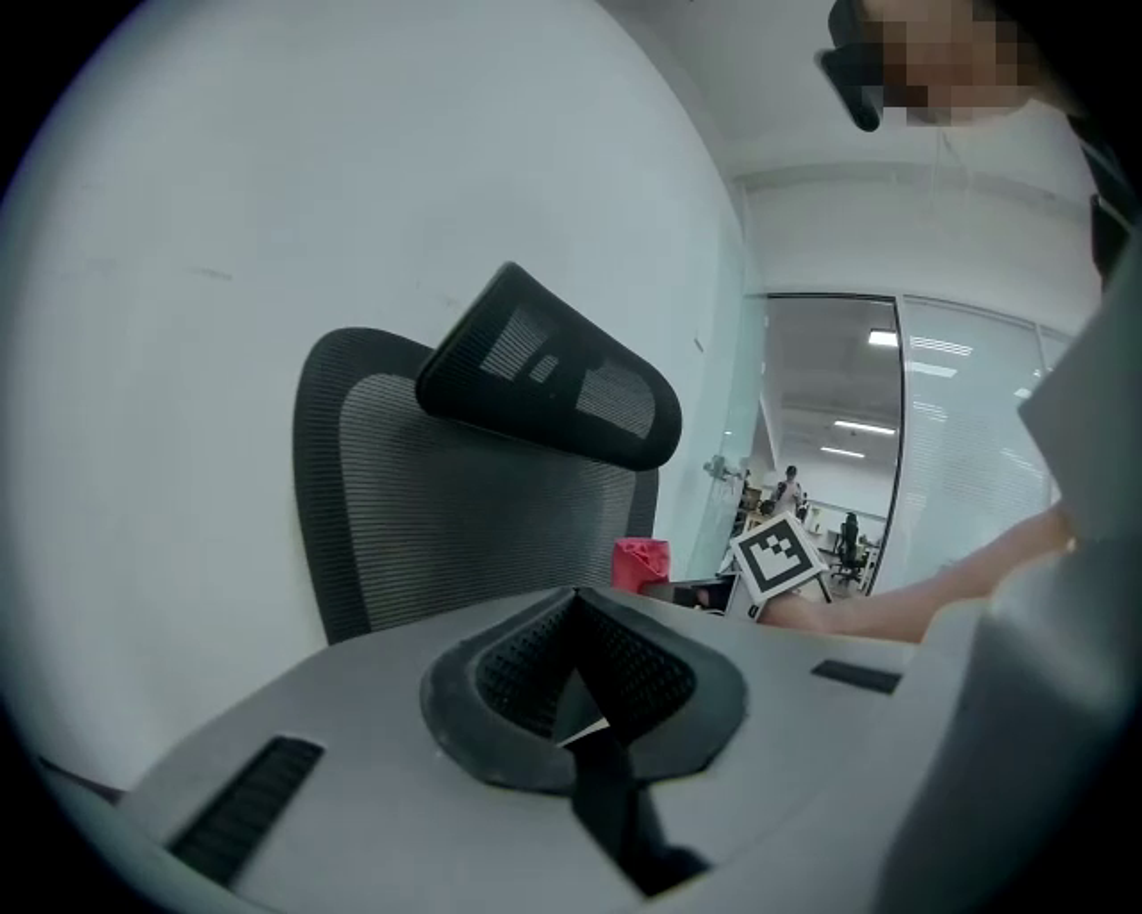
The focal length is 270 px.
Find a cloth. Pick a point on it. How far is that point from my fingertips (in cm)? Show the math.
Where the fingertips would meet: pixel (591, 579), depth: about 11.0 cm
Cloth: pixel (641, 561), depth: about 29.2 cm
Ahead = object depth - fingertip depth = 29.2 - 11.0 = 18.2 cm
Right of the fingertips: about 7.1 cm
Down from the fingertips: about 6.8 cm
Straight-line distance = sqrt(ahead^2 + right^2 + down^2) = sqrt(18.2^2 + 7.1^2 + 6.8^2) = 20.7 cm
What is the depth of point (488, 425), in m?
0.256
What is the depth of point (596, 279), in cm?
48.0
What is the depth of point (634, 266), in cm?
55.6
